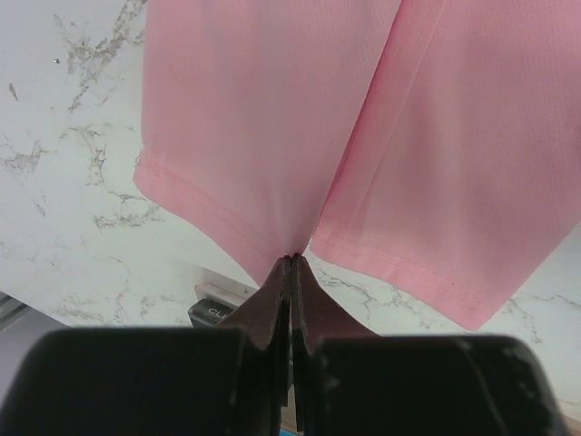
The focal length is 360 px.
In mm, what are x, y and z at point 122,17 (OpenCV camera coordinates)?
(-96, -111, 194)

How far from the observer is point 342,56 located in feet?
0.509

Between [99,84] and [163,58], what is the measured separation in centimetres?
5.8

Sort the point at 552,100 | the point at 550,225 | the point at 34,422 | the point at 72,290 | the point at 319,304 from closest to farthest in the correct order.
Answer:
the point at 34,422 < the point at 319,304 < the point at 552,100 < the point at 550,225 < the point at 72,290

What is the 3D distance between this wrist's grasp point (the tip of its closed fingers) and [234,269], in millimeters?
121

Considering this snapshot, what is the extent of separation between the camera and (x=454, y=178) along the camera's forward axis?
16.6cm

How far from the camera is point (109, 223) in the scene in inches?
11.54

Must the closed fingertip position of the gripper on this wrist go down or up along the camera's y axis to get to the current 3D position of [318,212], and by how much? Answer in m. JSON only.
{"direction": "up", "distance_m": 0.023}

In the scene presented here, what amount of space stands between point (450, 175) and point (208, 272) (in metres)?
0.188

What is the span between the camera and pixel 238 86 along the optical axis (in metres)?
0.188

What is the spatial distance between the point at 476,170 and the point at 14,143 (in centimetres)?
34.0

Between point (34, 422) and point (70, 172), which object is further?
point (70, 172)

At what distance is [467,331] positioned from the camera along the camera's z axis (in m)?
0.205

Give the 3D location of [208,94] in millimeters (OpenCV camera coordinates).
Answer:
(-49, -70, 198)

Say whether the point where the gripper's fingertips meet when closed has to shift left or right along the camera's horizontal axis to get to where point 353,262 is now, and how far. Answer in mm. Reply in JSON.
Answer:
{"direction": "right", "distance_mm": 35}

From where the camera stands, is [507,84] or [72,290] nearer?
[507,84]

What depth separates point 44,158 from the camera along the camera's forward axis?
0.929 ft

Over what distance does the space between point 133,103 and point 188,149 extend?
0.045m

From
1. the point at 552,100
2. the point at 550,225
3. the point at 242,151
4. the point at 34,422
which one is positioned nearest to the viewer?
the point at 34,422

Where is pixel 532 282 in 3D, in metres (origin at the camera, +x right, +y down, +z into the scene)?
(0.121, 0.032, 0.179)

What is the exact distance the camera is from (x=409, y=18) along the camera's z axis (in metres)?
0.141

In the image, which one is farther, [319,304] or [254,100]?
[254,100]

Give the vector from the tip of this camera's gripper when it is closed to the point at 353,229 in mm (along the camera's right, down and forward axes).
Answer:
(34, -13, 48)

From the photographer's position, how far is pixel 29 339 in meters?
0.468

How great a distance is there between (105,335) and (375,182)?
162 millimetres

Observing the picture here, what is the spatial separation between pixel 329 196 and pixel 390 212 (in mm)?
34

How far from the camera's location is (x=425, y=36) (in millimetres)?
143
